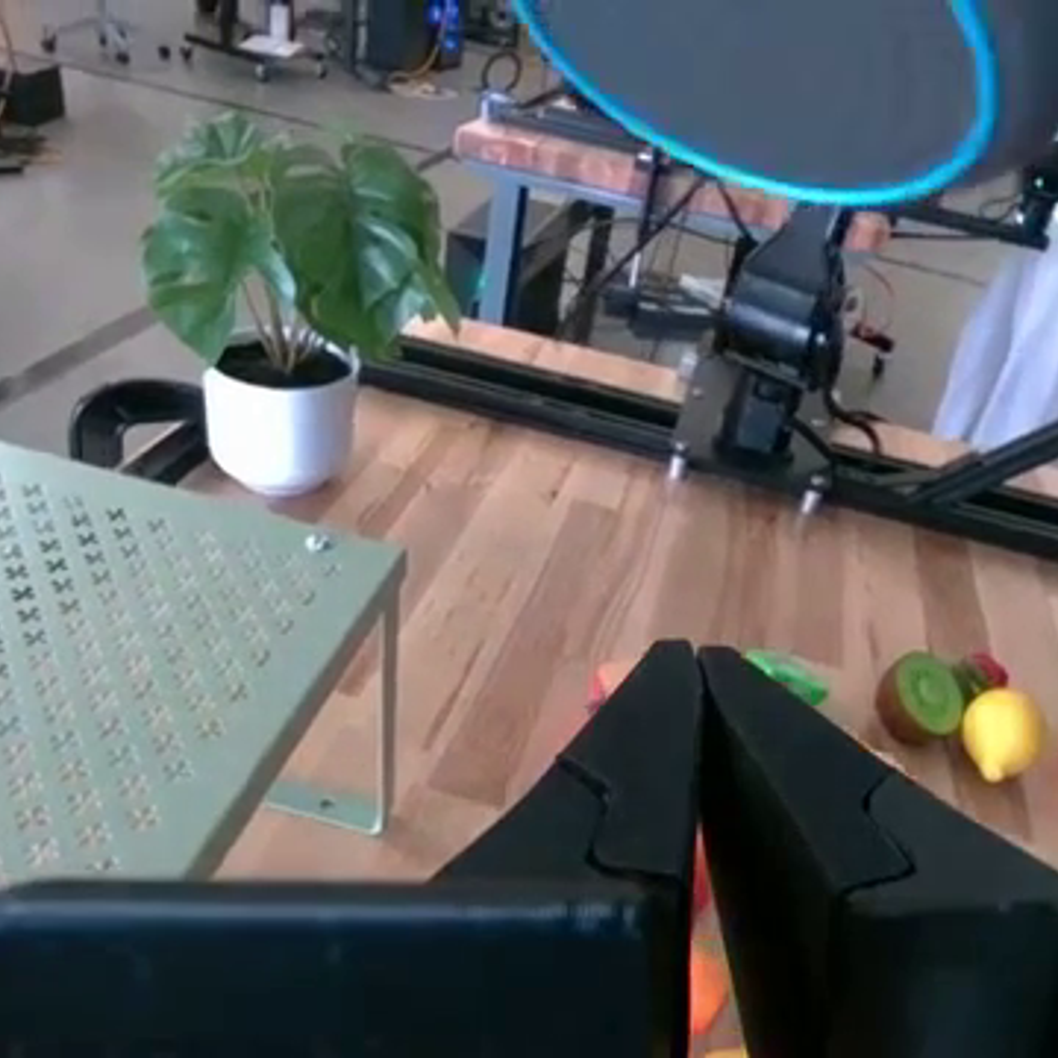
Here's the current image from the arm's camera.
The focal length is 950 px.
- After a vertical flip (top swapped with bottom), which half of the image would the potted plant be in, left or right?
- Left
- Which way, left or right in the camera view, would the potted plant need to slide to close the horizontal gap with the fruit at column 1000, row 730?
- Right
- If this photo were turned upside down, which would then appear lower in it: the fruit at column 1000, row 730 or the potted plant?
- The potted plant
